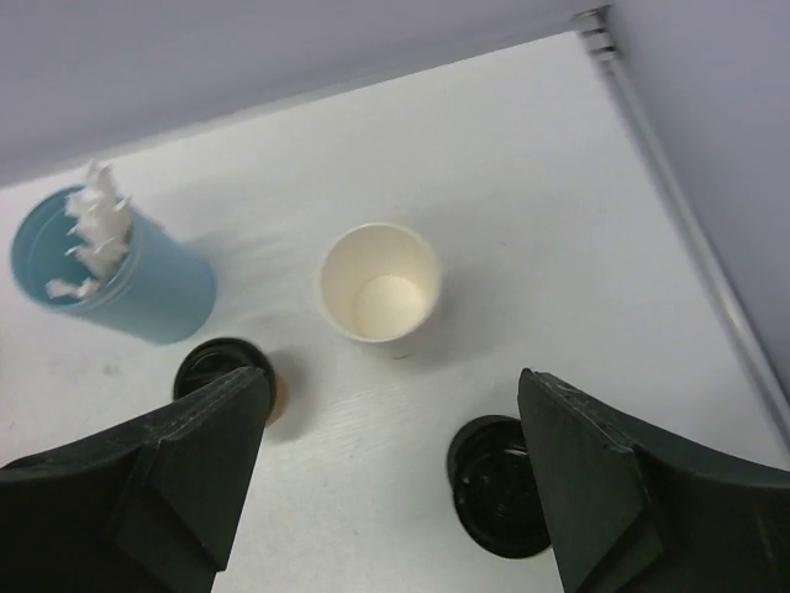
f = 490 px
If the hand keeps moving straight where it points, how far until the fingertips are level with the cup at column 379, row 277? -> Roughly 0.168 metres.
